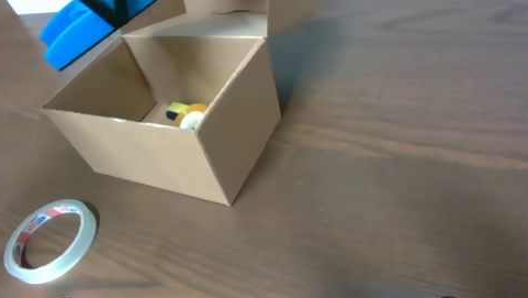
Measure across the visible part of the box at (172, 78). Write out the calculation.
Physical size ≈ 21.3 cm
Edges: (97, 57), (279, 109)
Apparent size = sqrt((279 - 97)^2 + (109 - 57)^2) = 189 px
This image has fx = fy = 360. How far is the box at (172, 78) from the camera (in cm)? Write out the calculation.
Distance = focal length * physical size / apparent size = 360 * 21.3 / 189 = 40.6 cm
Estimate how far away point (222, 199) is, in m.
0.34
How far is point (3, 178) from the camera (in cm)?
46.2
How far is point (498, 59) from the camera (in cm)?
39.3
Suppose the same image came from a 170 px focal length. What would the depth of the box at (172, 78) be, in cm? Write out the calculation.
Distance = focal length * physical size / apparent size = 170 * 21.3 / 189 = 19.2 cm
